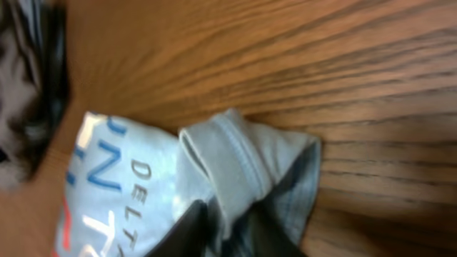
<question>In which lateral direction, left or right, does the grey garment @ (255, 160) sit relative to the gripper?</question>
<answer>Easy: right.</answer>
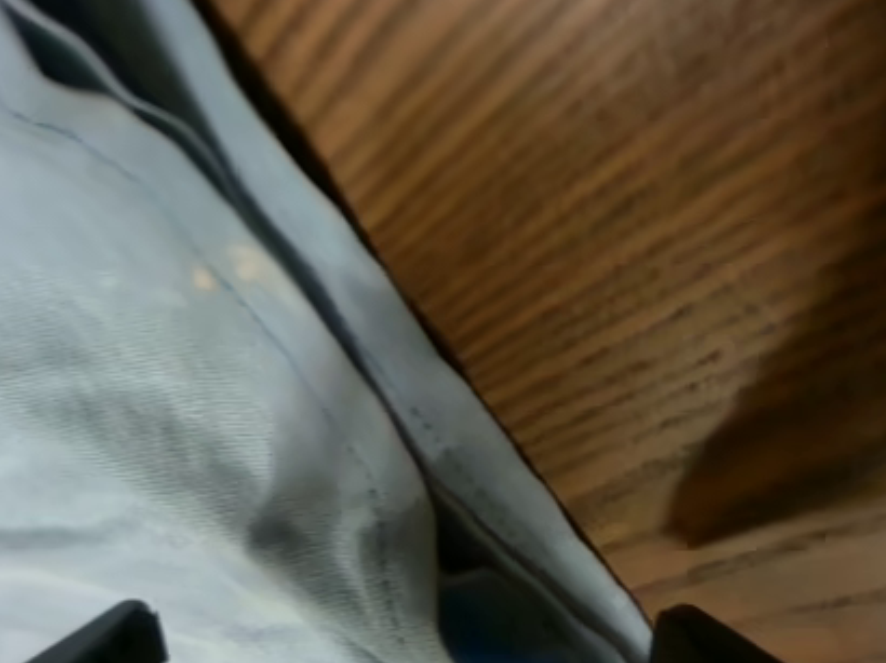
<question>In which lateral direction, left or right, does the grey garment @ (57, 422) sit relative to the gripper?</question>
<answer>Easy: left.</answer>
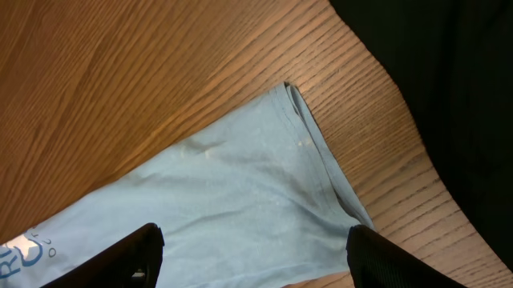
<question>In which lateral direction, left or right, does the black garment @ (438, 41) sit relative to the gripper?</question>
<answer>Easy: right.</answer>
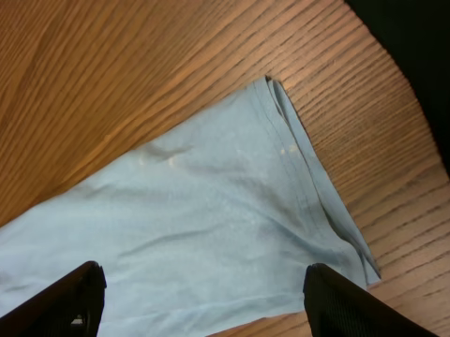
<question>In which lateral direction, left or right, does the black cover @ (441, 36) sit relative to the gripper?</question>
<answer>Easy: right.</answer>
